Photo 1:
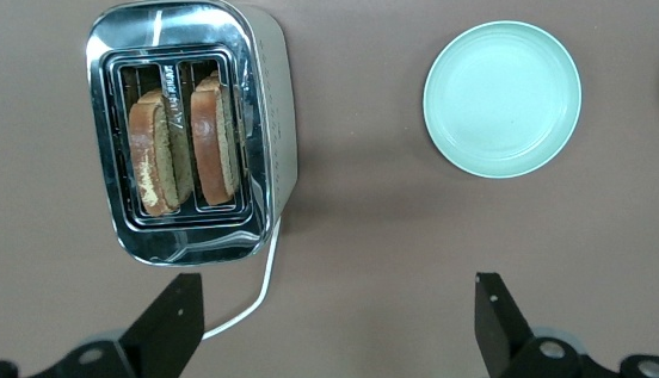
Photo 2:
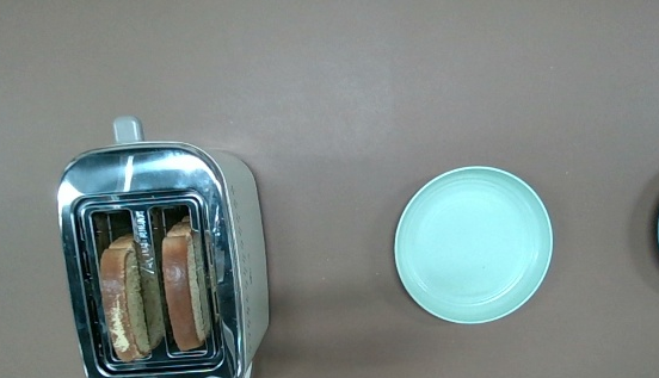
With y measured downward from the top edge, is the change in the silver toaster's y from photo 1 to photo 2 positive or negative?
positive

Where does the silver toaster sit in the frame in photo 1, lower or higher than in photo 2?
higher

